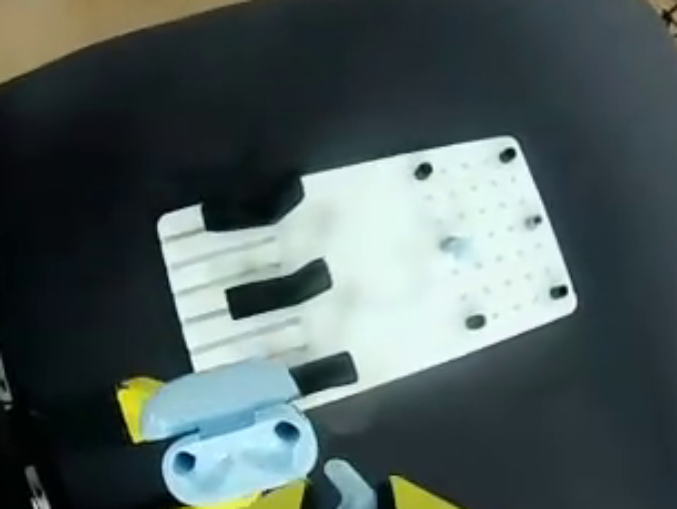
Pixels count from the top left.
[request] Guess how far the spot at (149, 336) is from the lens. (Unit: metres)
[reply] The camera is 0.301 metres from the spot at (149, 336).
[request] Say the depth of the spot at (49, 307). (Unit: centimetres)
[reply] Its depth is about 29.4 centimetres.
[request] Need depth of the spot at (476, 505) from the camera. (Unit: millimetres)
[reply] I'd say 306 millimetres.
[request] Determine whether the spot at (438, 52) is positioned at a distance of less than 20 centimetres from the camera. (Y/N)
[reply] N
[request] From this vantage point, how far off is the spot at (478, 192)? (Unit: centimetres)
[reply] About 35.8 centimetres from the camera.
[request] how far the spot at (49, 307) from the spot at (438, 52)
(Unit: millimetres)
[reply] Approximately 383 millimetres.
